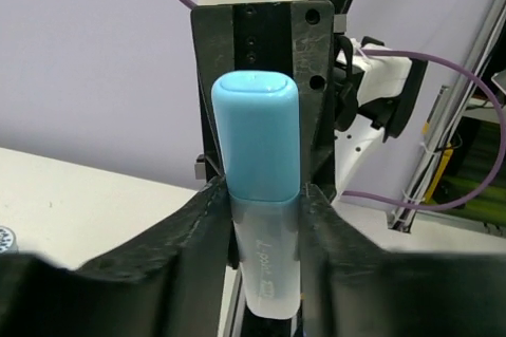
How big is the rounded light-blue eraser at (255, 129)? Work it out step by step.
True size ~ 4.0 cm
Opposite edges: (255, 70), (257, 199)
Size in pixels = sqrt((257 - 255)**2 + (199 - 70)**2) = 129 px
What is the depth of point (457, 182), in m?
2.817
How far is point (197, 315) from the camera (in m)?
0.084
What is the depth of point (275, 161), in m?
0.123
